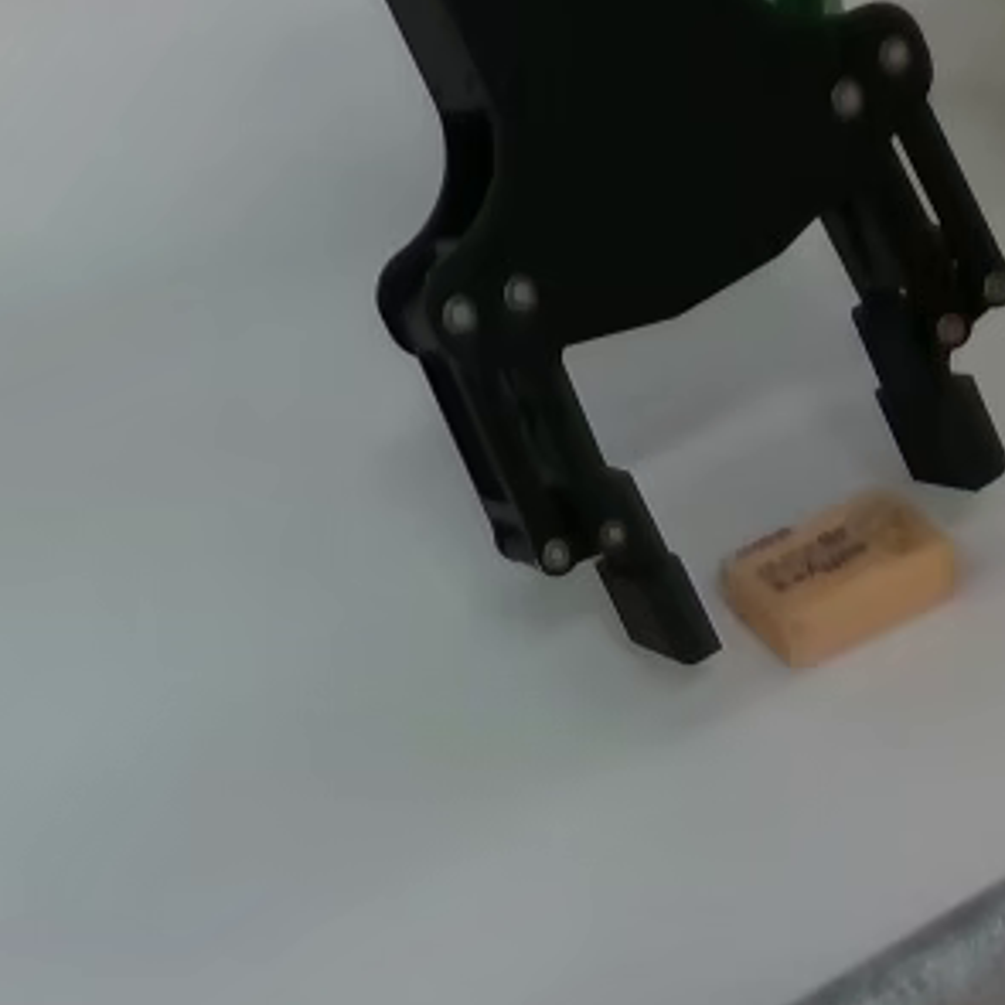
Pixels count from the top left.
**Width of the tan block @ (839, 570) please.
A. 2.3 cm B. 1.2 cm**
A.

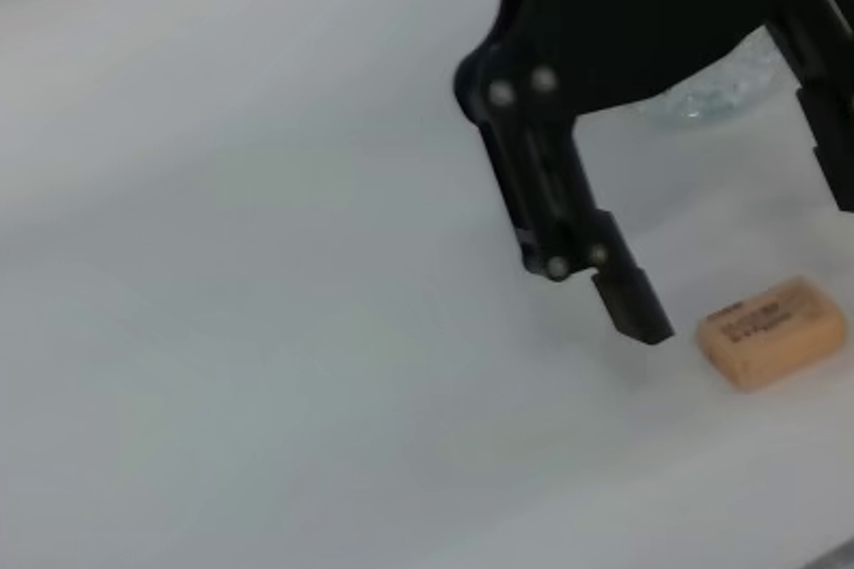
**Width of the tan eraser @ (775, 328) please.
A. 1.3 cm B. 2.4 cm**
B.

